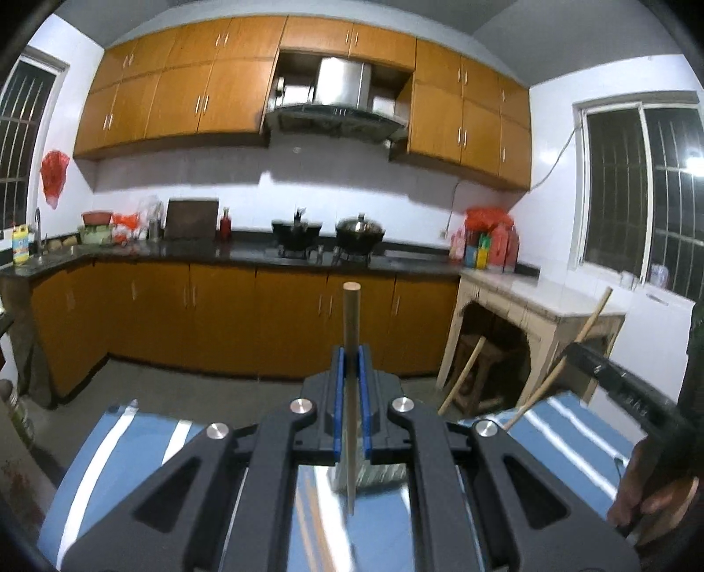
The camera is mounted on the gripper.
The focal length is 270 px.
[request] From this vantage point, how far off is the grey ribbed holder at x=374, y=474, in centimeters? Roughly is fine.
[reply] approx. 33 cm
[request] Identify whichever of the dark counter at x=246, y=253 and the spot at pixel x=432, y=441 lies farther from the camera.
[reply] the dark counter at x=246, y=253
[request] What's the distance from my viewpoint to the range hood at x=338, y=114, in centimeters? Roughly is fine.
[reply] approx. 133 cm
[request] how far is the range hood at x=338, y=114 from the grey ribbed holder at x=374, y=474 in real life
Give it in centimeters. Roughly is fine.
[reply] approx. 162 cm
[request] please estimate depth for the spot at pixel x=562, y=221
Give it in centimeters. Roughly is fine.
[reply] approx. 147 cm
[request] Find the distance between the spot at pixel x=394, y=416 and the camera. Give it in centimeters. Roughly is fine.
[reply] approx. 7 cm
